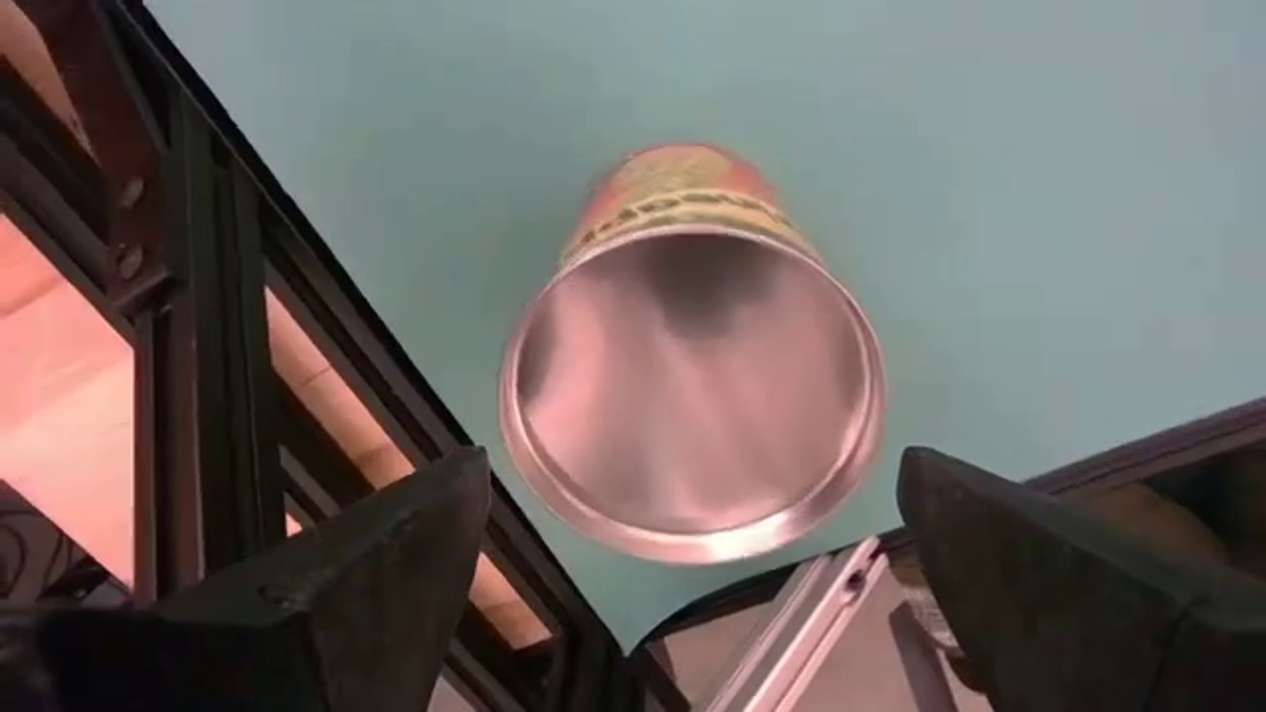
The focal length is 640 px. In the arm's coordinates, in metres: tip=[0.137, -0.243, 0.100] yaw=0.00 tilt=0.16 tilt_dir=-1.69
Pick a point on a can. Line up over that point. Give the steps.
Can: pixel (693, 388)
Where the gripper would land: (694, 431)
Offset right in the image ≈ 0.000 m
Offset up in the image ≈ 0.008 m
Image right, in the arm's axes = (cos(yaw), sin(yaw)) = (cos(0.00), sin(0.00)) = (1.000, 0.000)
Image up, in the arm's axes = (-sin(yaw), cos(yaw)) = (0.000, 1.000)
Move = offset right × image right + offset up × image up = 0.000 × (1.000, 0.000) + 0.008 × (0.000, 1.000) = (0.000, 0.008) m
New position = tip + move = (0.137, -0.243) + (0.000, 0.008) = (0.137, -0.235) m
Distance to move = √(0.000² + 0.008²) = 0.008 m
Lined up already (within 0.02 m)? 0.008 < 0.02, so yes
